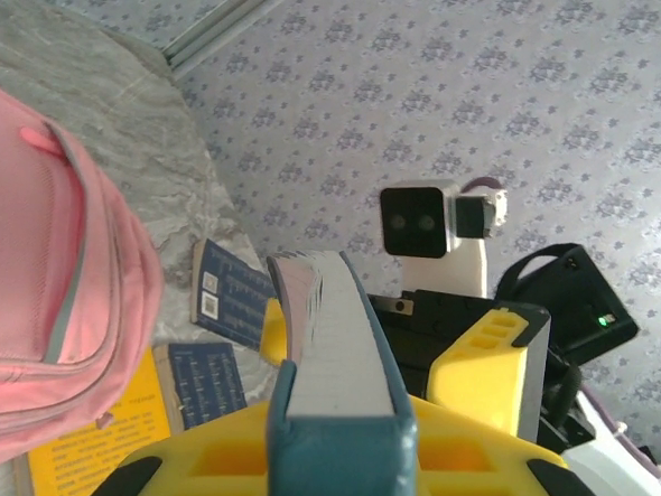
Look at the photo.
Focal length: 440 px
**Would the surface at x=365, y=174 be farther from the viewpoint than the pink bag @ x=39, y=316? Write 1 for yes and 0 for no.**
1

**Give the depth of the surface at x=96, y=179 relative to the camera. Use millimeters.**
Around 388 mm.

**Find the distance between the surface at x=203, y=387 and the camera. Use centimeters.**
51.6 cm.

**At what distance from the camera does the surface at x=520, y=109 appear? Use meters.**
That's 0.689 m.

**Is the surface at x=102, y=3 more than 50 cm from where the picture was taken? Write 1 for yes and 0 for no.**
1

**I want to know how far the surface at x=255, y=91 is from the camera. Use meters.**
Its depth is about 0.826 m.

